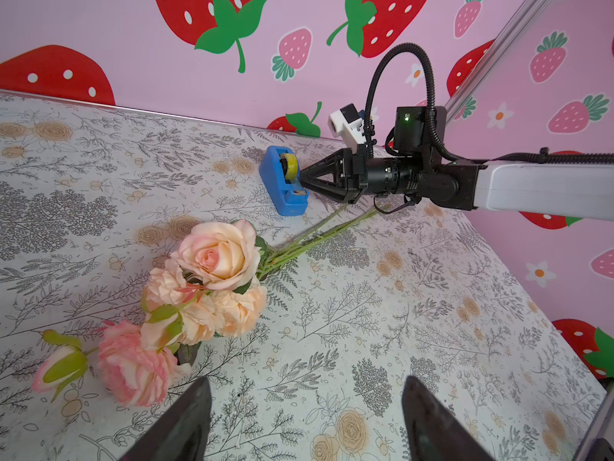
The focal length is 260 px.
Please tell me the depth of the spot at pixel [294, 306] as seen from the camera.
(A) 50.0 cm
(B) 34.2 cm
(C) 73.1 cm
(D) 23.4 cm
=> B
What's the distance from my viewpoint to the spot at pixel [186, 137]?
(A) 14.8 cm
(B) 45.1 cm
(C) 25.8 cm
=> B
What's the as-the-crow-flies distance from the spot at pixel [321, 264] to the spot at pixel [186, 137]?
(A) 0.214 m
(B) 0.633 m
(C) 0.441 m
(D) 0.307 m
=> D
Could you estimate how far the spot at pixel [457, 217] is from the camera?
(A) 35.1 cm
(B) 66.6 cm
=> B
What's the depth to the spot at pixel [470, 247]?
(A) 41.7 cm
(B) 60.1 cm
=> B
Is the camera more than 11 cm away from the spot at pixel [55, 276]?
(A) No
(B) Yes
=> B
